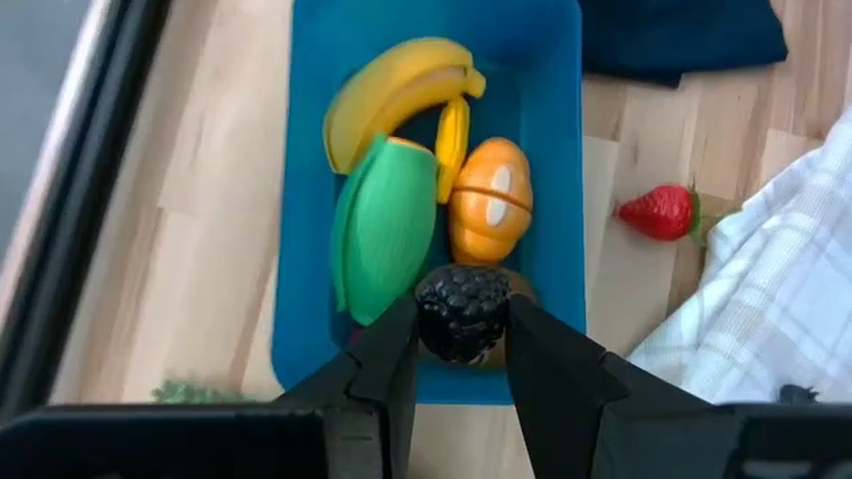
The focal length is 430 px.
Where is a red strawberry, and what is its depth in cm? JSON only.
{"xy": [660, 213], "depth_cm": 22.5}
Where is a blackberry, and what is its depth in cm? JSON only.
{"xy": [462, 292], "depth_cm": 10.2}
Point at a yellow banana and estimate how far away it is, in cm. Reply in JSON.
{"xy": [421, 73], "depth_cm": 22.1}
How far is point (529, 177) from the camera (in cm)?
22.2
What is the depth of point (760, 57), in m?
0.257
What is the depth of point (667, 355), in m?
0.226
